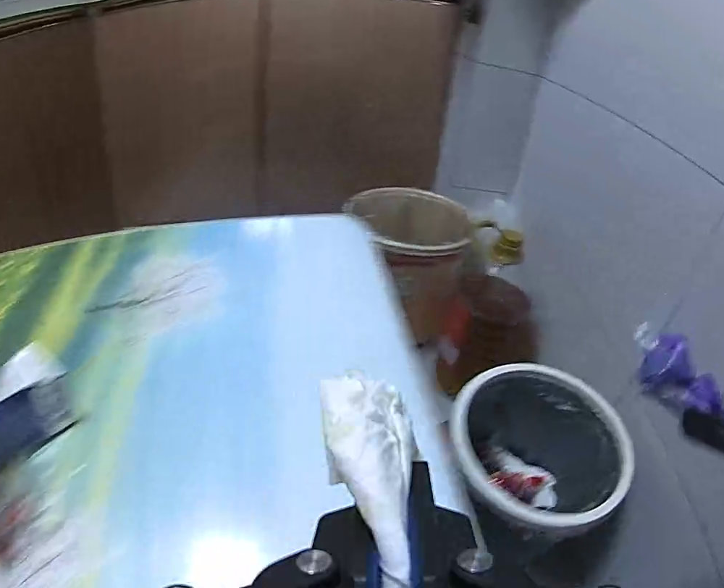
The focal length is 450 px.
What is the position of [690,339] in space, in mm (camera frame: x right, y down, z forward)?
(386, 40, 418)

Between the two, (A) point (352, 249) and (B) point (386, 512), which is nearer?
(B) point (386, 512)

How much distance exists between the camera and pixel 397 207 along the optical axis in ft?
3.26

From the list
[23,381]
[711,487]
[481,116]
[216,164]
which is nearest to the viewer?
[23,381]

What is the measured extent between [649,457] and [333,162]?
97.7cm

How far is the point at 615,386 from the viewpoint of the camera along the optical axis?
56.5cm

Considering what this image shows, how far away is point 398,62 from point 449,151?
0.846 feet

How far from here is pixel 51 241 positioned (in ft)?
2.73

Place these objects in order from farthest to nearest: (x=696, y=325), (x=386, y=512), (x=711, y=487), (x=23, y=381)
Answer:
(x=696, y=325) → (x=711, y=487) → (x=23, y=381) → (x=386, y=512)

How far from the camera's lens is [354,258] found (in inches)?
15.90

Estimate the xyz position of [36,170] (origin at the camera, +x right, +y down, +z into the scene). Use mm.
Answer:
(-697, -291, 740)

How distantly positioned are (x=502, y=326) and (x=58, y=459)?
690 millimetres

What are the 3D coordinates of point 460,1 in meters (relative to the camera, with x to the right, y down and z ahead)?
(0.213, -0.706, 0.869)

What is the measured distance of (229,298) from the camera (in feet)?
1.14

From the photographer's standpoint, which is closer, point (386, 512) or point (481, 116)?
point (386, 512)

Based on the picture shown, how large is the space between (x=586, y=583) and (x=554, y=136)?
2.675 feet

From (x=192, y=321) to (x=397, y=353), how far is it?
0.16 m

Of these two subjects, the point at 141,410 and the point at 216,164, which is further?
the point at 216,164

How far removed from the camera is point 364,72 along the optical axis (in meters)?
0.99

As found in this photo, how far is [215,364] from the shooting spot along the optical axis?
0.29 meters

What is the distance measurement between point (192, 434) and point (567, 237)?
705 mm

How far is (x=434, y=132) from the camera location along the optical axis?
109.1 cm

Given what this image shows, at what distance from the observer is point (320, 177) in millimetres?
1154
